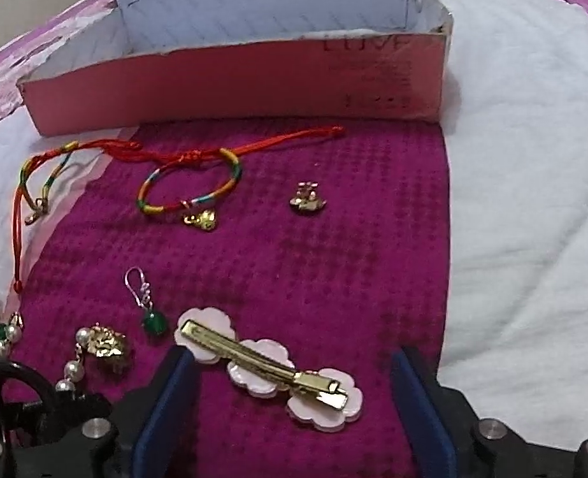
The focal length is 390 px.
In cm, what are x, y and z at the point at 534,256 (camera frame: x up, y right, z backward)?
(-0.6, 8.9, -12.6)

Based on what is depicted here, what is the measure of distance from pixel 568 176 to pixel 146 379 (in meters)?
0.20

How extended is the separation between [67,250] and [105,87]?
0.10m

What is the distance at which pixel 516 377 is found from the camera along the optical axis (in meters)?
0.10

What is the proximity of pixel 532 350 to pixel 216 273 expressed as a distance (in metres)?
0.11

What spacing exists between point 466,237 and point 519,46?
0.23 m

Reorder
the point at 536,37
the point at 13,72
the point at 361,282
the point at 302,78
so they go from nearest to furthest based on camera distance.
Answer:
the point at 361,282
the point at 302,78
the point at 536,37
the point at 13,72

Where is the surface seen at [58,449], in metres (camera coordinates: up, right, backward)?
(-0.043, -0.049, -0.061)

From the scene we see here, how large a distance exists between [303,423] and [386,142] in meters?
0.13

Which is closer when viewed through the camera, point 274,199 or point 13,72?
point 274,199

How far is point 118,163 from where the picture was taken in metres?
0.19

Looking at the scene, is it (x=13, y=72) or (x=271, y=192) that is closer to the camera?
(x=271, y=192)

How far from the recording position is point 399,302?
0.404 feet

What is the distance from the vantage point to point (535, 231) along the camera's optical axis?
0.13 meters

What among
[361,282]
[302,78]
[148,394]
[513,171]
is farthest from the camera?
[302,78]

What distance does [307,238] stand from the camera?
14.5cm

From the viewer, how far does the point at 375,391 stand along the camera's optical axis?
10.5cm

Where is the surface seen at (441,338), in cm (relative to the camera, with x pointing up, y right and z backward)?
(-3.1, 4.6, -11.3)

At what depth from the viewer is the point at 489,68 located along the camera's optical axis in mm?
231

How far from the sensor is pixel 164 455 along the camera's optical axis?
77 millimetres

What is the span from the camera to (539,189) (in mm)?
148

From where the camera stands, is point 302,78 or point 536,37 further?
point 536,37

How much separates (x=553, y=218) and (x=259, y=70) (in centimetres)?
15.3
